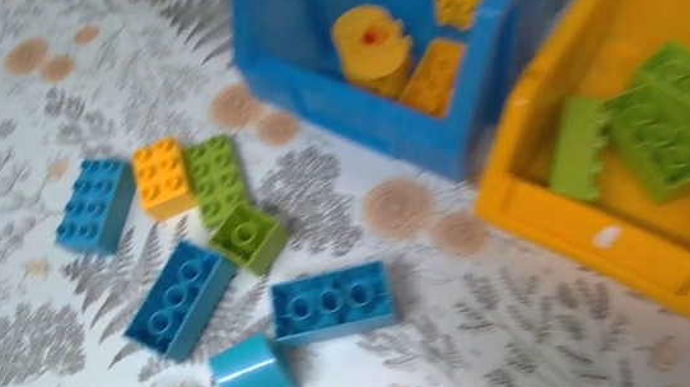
Query: Say the green brick at pixel x=583, y=122 is blown rightward. Does it drift toward the middle or the edge of the image?
Result: the edge
Query: If the photo is trimmed a little at a time from the bottom, which of the green brick at pixel x=583, y=122 or the blue brick at pixel x=173, y=316 gets cut off first?
Result: the blue brick
Query: Would pulling the blue brick at pixel x=173, y=316 to the left bring it closer to the centre of the photo?
Result: no
Query: If the arm must stay on the far side of the blue brick at pixel x=173, y=316 from the green brick at pixel x=583, y=122, which side of the blue brick at pixel x=173, y=316 should it be on, right or left?
Result: left
